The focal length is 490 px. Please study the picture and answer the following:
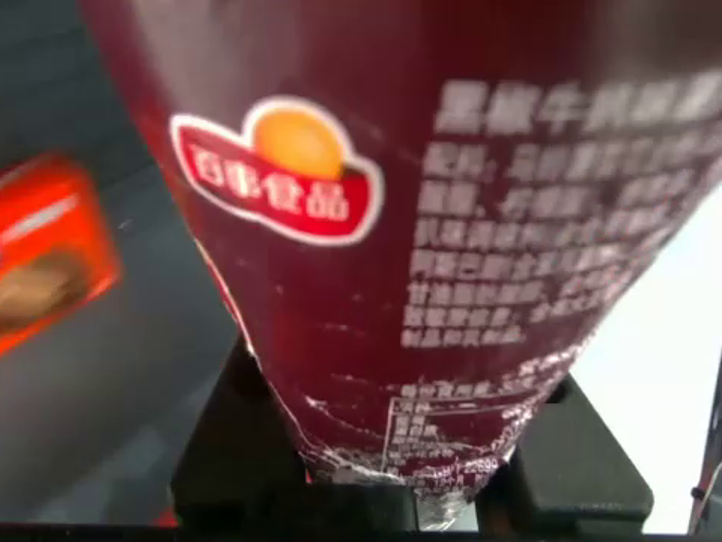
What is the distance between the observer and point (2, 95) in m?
0.273

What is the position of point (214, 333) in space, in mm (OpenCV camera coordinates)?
(-104, 44, 346)

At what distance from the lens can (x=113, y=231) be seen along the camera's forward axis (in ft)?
1.252

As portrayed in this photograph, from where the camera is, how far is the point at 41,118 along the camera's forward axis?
29.6cm

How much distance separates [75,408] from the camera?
0.295 meters

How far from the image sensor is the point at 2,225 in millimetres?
269

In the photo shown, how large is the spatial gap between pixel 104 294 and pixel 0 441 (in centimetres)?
11.5

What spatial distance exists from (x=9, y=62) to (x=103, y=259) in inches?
5.23

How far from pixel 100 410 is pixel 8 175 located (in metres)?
0.151

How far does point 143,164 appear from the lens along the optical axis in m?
0.377

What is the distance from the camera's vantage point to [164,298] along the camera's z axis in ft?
1.180

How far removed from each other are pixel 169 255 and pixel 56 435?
6.08 inches

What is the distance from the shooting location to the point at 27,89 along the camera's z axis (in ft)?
0.925

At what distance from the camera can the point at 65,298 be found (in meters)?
0.327

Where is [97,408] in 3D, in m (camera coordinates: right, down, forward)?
(-0.164, 0.085, 0.297)

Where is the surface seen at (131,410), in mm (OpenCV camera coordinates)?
(-143, 87, 301)
